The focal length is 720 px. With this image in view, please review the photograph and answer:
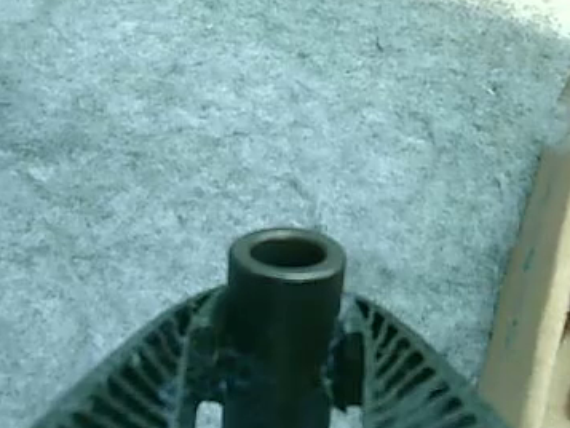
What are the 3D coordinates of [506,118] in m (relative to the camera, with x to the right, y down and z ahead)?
(0.080, -0.034, 0.255)

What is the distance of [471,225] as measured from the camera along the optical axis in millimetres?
228

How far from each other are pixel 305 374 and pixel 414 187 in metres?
0.128

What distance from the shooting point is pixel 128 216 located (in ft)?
0.712

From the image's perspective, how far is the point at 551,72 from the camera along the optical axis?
0.891 feet

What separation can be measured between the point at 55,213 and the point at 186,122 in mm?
51

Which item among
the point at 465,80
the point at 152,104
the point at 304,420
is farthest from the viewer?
the point at 465,80

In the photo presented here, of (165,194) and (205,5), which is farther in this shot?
(205,5)

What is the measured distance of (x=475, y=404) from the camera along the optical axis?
9.5 centimetres

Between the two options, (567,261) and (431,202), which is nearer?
(567,261)

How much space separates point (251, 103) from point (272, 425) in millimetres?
147

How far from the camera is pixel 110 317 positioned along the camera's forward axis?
200mm

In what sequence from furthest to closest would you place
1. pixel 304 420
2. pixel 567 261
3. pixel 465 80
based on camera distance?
pixel 465 80 → pixel 567 261 → pixel 304 420

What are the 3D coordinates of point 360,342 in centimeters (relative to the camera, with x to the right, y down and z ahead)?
(1.2, 2.0, 11.6)

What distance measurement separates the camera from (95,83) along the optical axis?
0.798 feet

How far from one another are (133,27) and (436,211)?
126 mm

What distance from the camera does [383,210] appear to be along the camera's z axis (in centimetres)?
22.7

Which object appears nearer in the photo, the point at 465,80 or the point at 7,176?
the point at 7,176

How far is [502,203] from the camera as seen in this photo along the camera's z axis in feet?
0.767

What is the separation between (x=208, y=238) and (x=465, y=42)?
13.4 cm

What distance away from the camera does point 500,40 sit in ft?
0.913

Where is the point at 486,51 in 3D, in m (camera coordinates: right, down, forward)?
(0.078, -0.063, 0.274)

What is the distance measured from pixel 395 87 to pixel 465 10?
5.7 cm
